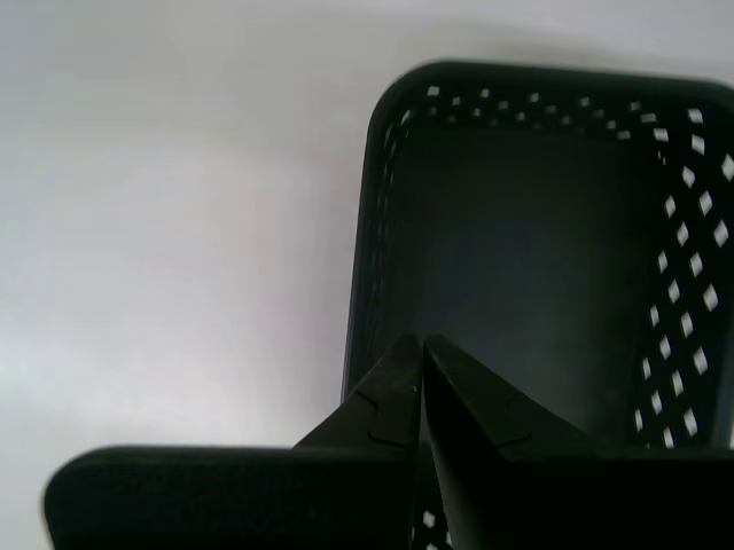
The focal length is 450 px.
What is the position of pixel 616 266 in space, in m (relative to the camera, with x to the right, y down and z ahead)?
(0.113, -0.006, 0.211)

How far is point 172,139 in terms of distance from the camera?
22.2cm

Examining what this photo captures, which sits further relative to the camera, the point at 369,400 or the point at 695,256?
the point at 695,256

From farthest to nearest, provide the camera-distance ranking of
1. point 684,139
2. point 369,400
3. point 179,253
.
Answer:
1. point 179,253
2. point 684,139
3. point 369,400

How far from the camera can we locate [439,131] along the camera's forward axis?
8.35 inches

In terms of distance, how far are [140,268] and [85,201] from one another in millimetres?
45

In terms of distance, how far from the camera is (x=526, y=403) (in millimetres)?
69

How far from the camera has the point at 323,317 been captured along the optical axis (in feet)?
0.734

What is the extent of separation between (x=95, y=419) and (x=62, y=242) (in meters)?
0.097

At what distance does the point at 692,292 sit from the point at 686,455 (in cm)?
18.7

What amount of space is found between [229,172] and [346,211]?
0.062 m

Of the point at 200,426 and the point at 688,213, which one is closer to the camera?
the point at 688,213

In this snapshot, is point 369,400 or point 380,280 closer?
point 369,400

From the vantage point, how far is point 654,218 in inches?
8.18

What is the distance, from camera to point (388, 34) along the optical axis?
20.9 centimetres

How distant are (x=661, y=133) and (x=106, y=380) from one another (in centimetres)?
29.5

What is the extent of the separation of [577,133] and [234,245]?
172mm

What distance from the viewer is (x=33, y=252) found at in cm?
23.4

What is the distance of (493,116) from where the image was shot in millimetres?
196

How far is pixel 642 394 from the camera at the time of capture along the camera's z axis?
0.209 m

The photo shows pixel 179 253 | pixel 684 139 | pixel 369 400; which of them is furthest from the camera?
pixel 179 253

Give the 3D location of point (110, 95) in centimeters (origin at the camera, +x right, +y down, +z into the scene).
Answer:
(-13.3, -9.2, 22.3)

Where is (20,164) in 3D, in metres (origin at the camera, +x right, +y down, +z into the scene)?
(-0.184, -0.059, 0.230)
